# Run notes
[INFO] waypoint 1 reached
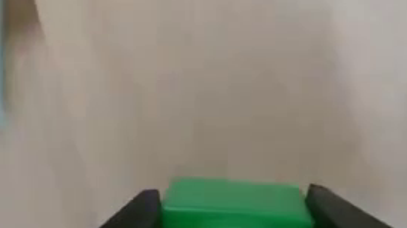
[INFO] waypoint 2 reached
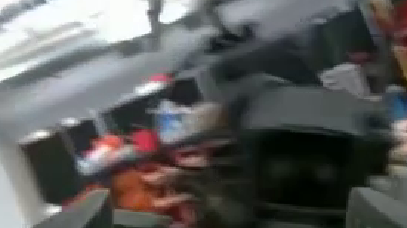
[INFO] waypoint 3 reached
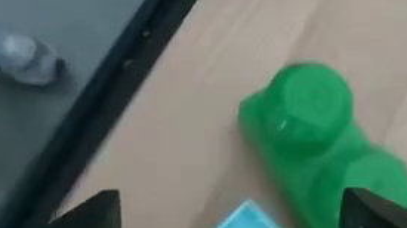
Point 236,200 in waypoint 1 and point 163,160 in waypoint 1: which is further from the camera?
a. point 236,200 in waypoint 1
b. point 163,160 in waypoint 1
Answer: b
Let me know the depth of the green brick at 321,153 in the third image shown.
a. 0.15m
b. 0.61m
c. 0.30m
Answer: a
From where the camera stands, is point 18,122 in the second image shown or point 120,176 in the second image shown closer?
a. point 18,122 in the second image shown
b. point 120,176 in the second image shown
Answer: b
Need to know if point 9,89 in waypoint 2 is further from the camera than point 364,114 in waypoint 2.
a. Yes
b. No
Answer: a
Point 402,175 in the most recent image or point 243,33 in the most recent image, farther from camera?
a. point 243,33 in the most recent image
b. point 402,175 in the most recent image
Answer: a
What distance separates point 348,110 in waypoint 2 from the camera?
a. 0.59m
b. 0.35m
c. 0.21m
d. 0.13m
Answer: c
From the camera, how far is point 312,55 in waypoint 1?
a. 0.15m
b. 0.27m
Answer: a
